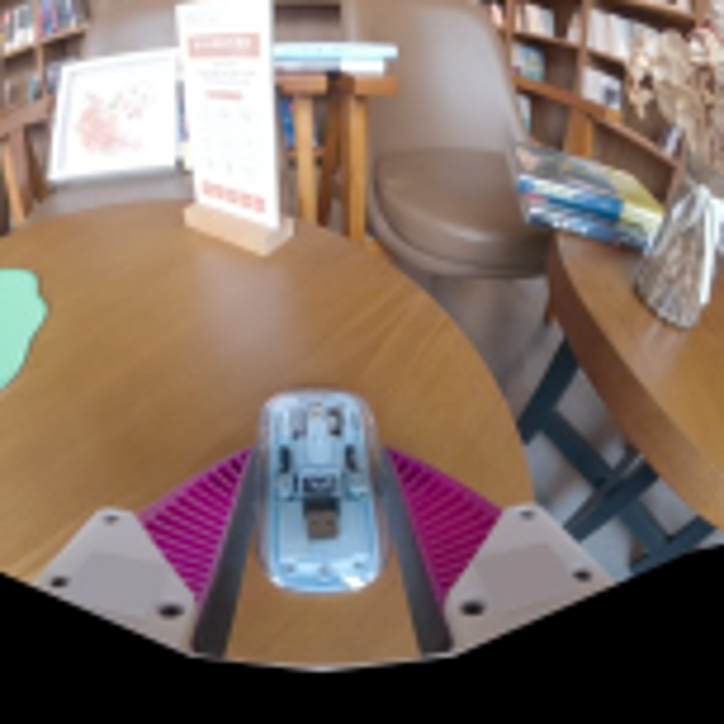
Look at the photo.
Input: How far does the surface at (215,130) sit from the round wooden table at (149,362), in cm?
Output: 20.3cm
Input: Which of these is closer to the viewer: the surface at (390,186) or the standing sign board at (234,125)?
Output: the standing sign board at (234,125)
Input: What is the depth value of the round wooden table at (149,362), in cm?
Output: 24.6cm
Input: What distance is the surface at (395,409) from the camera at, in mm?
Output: 242mm
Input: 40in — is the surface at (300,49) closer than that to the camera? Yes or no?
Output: yes
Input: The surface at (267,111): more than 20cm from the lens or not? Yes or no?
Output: yes
